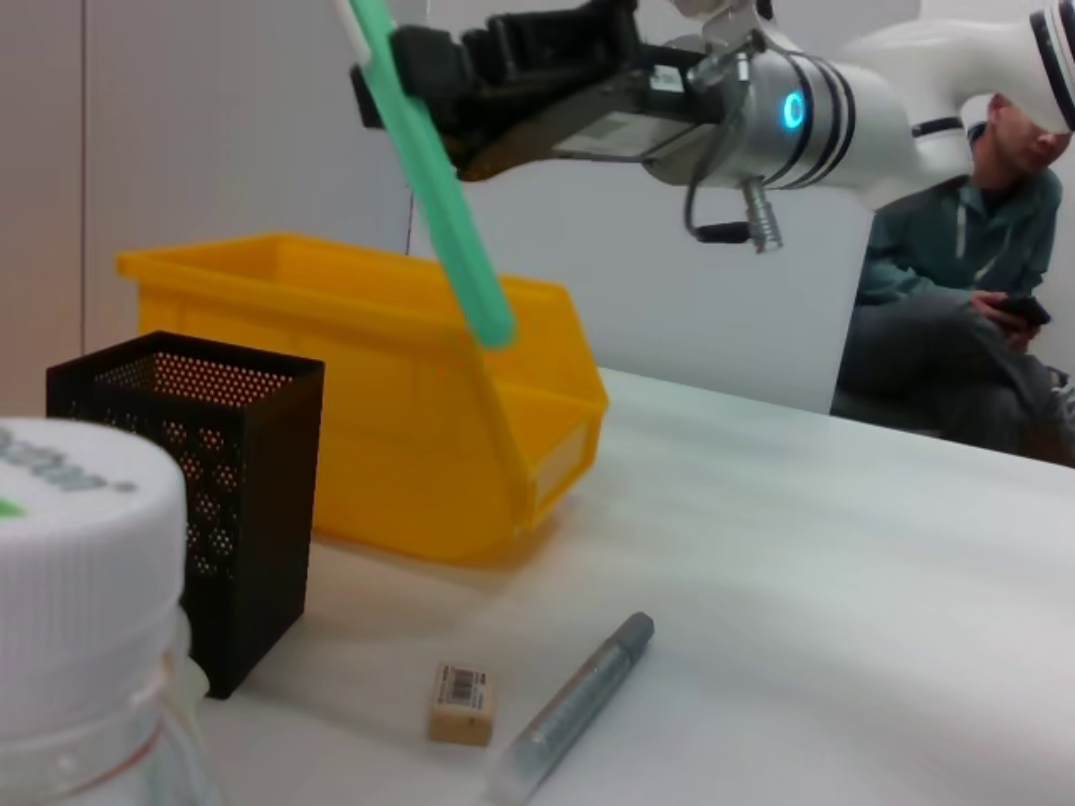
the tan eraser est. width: 0.9 inches.
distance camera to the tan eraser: 14.5 inches.
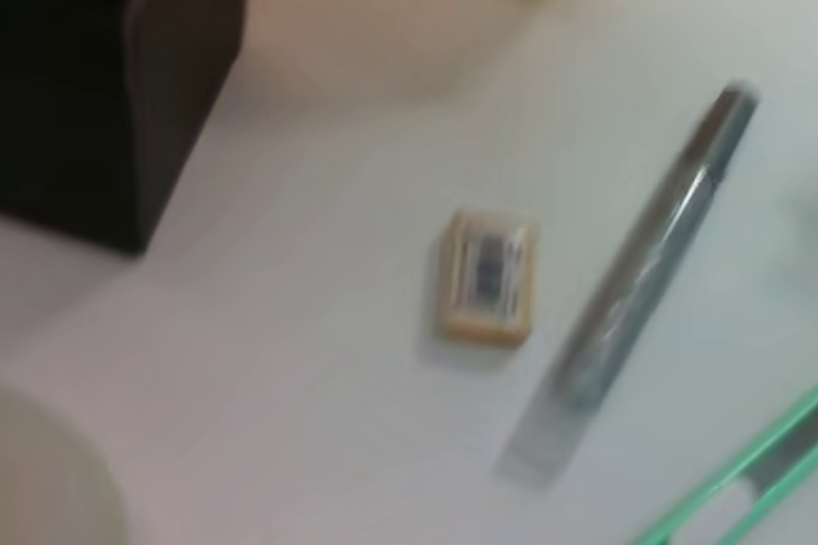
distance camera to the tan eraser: 11.7 inches.
